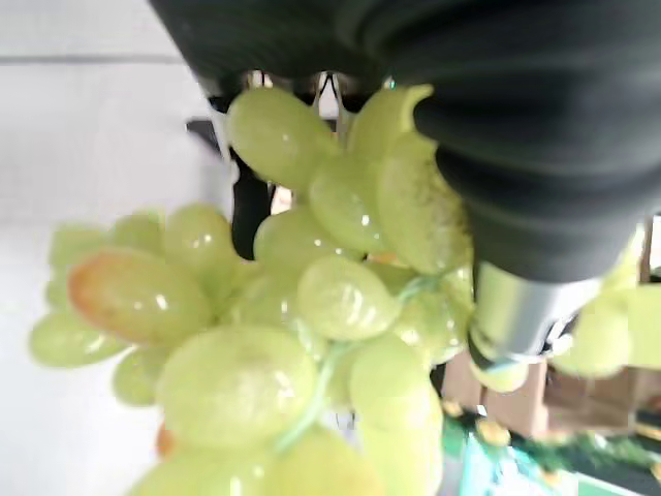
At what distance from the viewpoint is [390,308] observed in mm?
78

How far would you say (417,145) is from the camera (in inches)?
2.83

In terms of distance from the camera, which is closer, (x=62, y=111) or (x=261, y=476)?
(x=261, y=476)

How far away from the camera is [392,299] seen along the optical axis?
0.08m

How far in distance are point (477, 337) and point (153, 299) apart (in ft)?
0.27

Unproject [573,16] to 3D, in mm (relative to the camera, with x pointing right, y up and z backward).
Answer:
(28, 30, -39)

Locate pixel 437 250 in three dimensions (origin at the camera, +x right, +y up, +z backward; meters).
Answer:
(0.022, 0.004, -0.071)

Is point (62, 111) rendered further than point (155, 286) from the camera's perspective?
Yes

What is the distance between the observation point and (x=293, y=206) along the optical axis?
0.10m

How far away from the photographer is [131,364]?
0.10 m

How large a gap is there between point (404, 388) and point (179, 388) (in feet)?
0.16

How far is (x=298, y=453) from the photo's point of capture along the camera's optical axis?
0.226 feet

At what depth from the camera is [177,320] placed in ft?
0.26

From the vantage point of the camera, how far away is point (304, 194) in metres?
0.09

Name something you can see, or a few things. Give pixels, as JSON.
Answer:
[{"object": "green grapes", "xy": [298, 342]}]

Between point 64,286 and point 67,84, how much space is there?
0.89 m

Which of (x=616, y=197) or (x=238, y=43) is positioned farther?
(x=238, y=43)

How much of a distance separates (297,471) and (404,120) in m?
0.09
